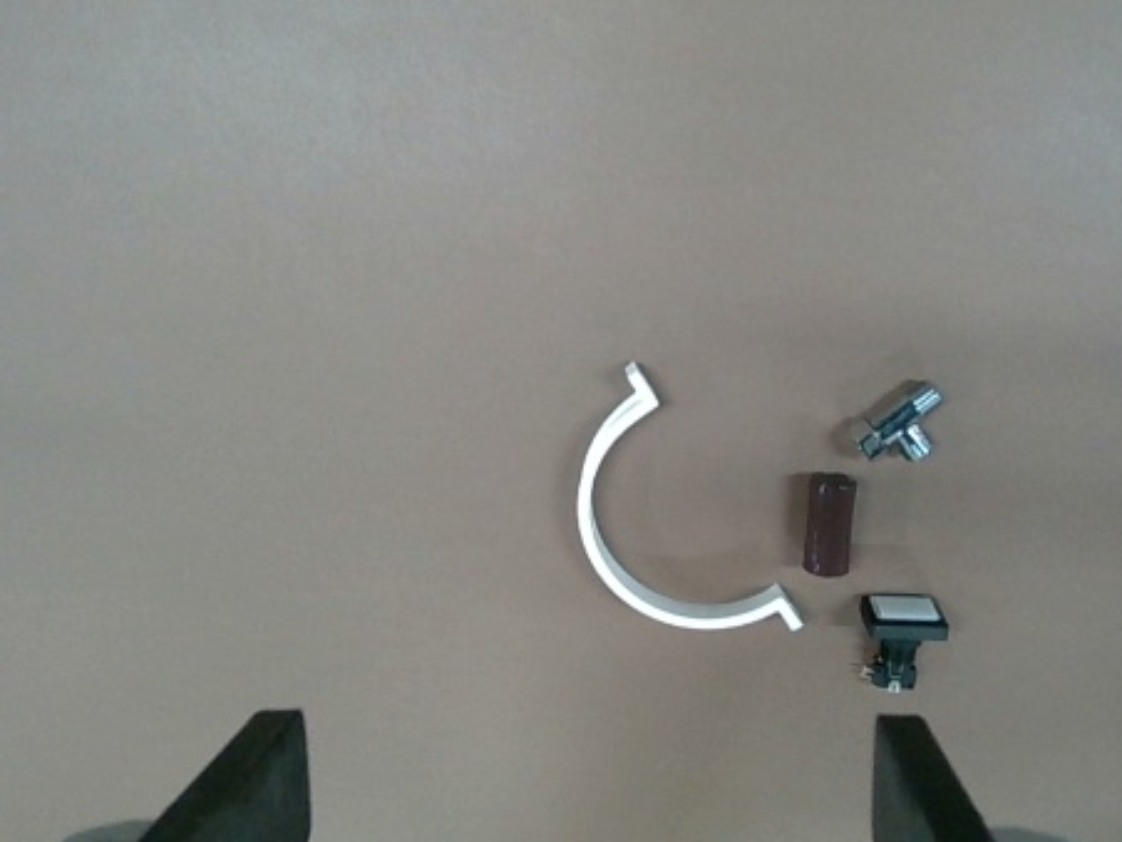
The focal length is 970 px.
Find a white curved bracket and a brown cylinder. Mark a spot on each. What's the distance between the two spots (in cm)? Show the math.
White curved bracket: at (696, 617), depth ≈ 61.5 cm
Brown cylinder: at (827, 542), depth ≈ 59.9 cm
Gap across the image ≈ 9.5 cm
Depth gap = 61.5 - 59.9 = 1.6 cm
Total distance = sqrt(gap across the image^2 + depth gap^2) = sqrt(9.5^2 + 1.6^2) = 9.6 cm
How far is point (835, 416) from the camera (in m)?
0.608
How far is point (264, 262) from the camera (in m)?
0.583
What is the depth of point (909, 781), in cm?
13.0
